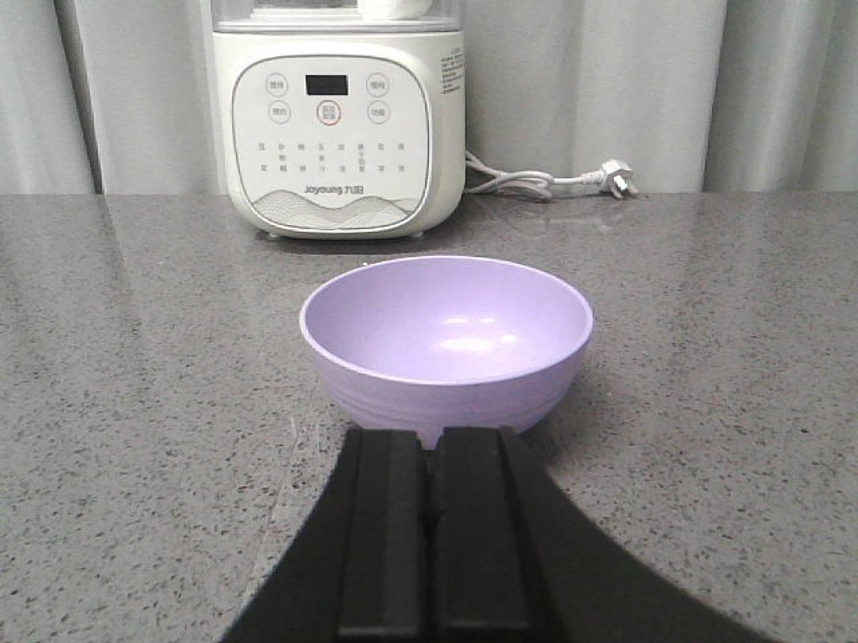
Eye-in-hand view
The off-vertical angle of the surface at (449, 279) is 35 degrees.
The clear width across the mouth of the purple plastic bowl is 125 millimeters.
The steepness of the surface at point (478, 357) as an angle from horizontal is 28 degrees.
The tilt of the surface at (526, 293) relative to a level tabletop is 57 degrees.
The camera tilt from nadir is 64 degrees.
